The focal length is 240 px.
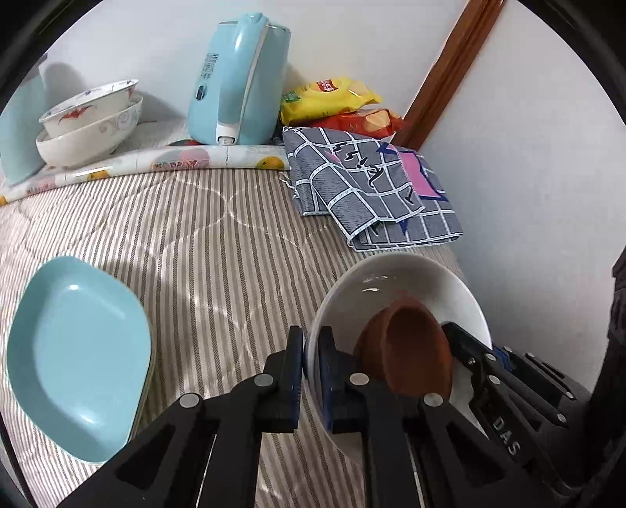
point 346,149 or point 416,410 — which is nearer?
point 416,410

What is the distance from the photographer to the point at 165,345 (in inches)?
6.41

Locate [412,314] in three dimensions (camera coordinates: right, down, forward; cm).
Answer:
(5.9, 2.4, 12.6)

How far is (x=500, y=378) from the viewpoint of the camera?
0.271 ft

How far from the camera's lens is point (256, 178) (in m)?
0.299

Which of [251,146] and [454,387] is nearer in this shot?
[454,387]

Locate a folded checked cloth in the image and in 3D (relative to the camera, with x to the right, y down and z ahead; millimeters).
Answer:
[371,187], at (85, -115, 305)

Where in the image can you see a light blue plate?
(78, 351)

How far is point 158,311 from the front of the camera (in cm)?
17.4

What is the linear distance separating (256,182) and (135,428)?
29.7 cm

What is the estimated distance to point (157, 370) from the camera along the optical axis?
0.150 m

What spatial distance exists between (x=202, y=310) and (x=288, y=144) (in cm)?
22.6

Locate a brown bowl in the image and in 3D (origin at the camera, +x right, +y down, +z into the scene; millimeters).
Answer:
[414,351], at (61, 46, 124)

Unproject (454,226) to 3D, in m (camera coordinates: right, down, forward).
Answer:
(0.231, -0.071, 0.327)

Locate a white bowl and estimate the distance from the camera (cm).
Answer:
[391, 281], 14.0 cm

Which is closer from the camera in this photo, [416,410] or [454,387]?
[416,410]

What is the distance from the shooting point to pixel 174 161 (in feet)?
0.810

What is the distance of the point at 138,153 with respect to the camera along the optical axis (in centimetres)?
22.7

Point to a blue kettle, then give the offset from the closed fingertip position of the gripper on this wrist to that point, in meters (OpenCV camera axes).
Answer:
(238,83), offset (-0.074, -0.235, 0.057)

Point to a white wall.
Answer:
[528, 175]

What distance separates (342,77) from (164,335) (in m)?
0.490

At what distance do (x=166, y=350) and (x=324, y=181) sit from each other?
0.227 m

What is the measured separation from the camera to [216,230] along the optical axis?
23.7cm
